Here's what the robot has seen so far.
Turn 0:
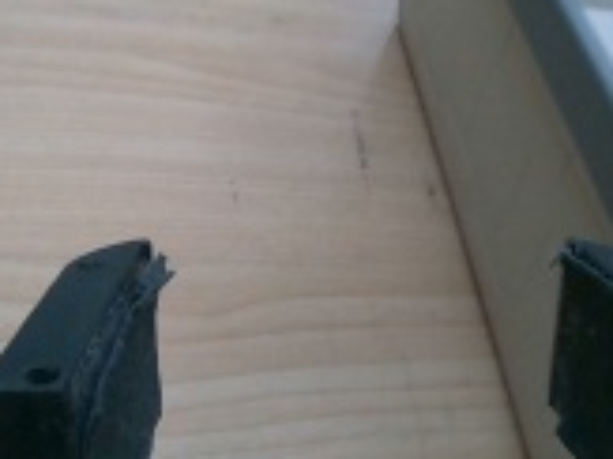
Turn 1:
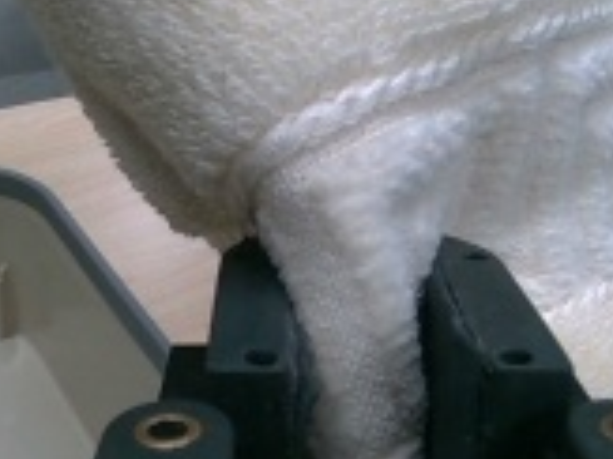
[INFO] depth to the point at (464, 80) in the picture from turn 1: 10.1 cm.
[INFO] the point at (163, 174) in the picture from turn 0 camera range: 24.8 cm.
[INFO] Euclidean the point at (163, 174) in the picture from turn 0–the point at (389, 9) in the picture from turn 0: 13.8 cm.
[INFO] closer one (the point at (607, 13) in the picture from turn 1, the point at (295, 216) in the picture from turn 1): The point at (295, 216) in the picture from turn 1.
